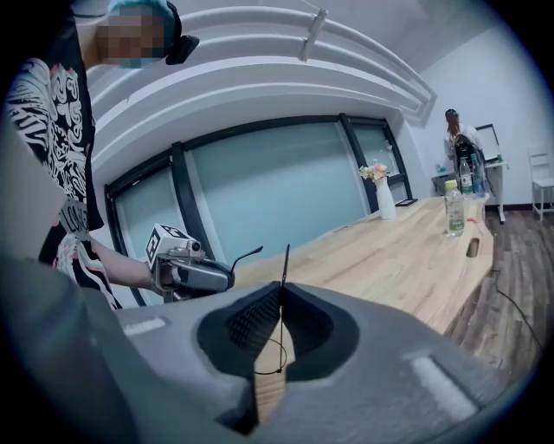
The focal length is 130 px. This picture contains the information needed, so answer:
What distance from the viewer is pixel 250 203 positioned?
109.3cm

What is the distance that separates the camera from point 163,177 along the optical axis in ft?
3.04

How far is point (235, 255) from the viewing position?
1.07 metres

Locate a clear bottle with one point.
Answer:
[454, 210]

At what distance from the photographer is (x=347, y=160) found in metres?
1.29

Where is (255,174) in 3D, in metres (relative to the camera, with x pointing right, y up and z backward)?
(-0.204, 0.385, -1.099)

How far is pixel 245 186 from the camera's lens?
1.08 meters

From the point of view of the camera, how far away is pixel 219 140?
1.03 meters

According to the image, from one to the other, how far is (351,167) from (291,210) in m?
0.86

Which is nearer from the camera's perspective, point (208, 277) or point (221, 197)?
point (208, 277)

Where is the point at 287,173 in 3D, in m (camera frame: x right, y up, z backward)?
(0.079, 0.411, -1.156)

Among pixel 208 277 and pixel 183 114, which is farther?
pixel 183 114

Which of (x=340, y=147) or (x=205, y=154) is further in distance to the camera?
(x=340, y=147)

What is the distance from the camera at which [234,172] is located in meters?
1.06

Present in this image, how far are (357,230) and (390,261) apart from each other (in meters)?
0.39

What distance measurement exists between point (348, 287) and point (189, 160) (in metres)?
1.38

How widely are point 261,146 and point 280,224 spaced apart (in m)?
0.72

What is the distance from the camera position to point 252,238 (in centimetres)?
109.8
